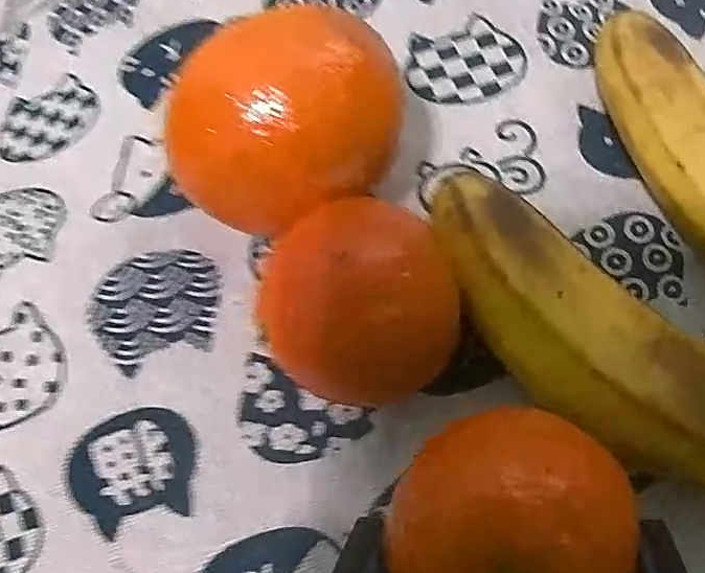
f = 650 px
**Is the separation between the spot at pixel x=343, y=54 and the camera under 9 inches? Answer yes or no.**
Yes.

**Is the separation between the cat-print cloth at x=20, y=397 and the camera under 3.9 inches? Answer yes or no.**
No.

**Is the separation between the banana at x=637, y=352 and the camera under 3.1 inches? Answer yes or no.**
No.

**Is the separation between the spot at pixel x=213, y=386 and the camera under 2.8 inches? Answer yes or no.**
No.

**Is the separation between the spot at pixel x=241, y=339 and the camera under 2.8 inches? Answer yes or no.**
No.

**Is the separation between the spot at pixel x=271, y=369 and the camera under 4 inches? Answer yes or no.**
No.

